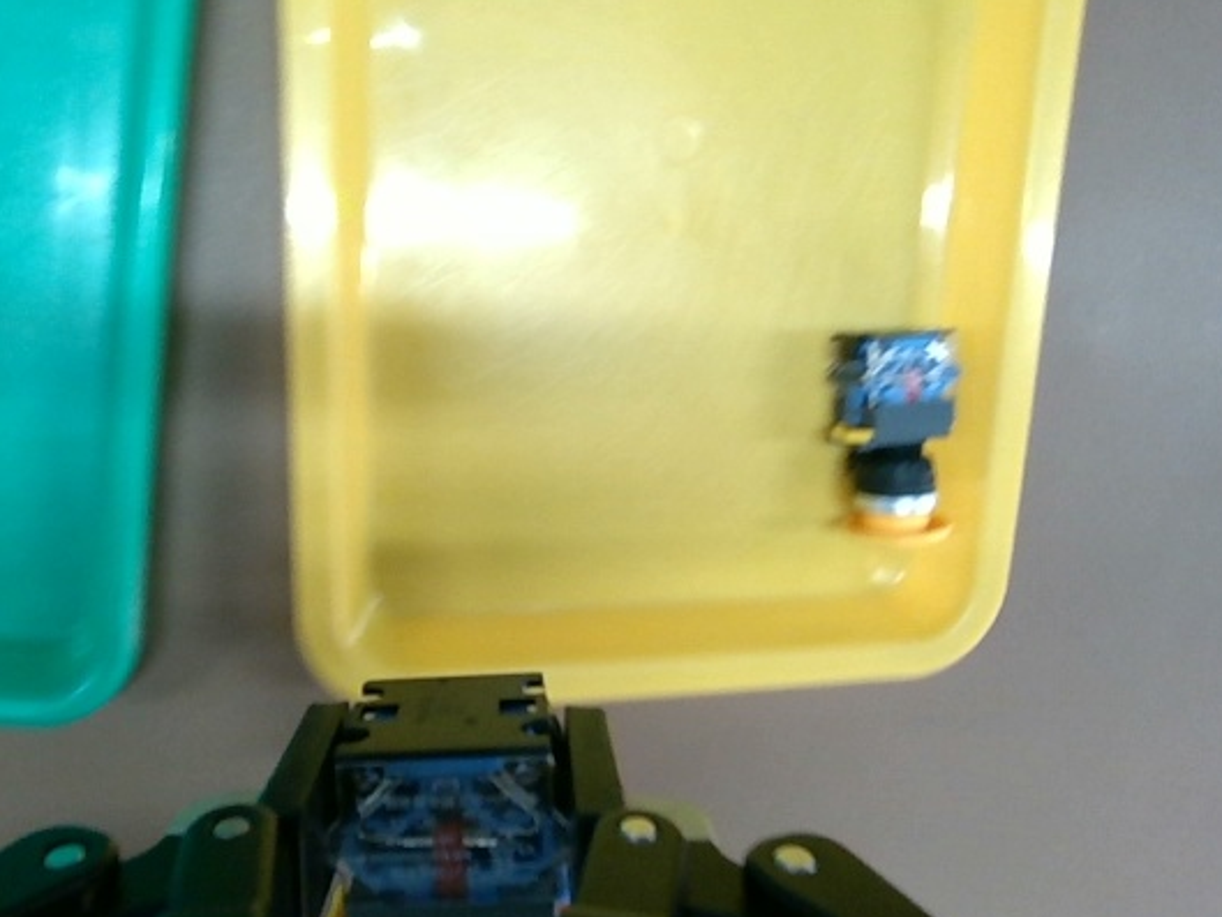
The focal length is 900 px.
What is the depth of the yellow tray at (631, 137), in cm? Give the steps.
Real span ≈ 26.4 cm
Edges: (289, 288), (1045, 288)
Apparent span = 1045 - 289 = 756 px
Depth = focal length · real span / apparent span = 900 · 26.4 / 756 = 31.4 cm
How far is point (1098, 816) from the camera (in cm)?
41.0
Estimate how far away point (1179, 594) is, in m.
0.395
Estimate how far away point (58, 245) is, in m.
0.284
